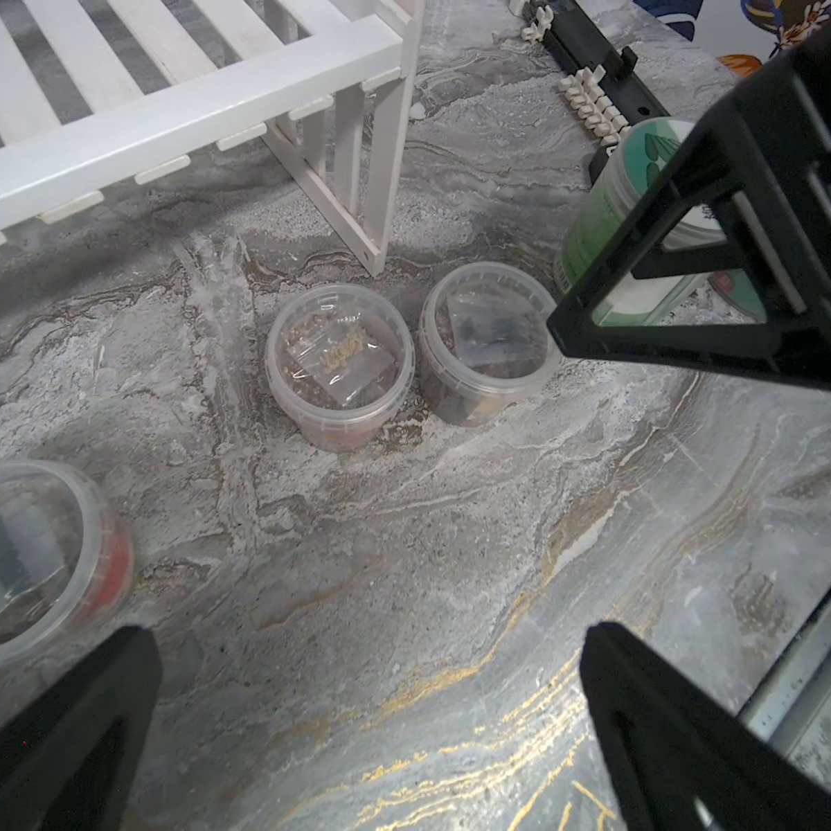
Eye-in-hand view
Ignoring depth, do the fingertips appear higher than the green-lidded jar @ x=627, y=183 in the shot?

no

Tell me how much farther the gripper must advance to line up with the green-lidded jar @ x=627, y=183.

approx. 20 cm

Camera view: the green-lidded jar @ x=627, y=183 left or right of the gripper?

right

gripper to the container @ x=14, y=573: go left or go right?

left

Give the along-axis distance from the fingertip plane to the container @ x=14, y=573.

approx. 6 cm

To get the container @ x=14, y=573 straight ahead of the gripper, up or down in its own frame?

down

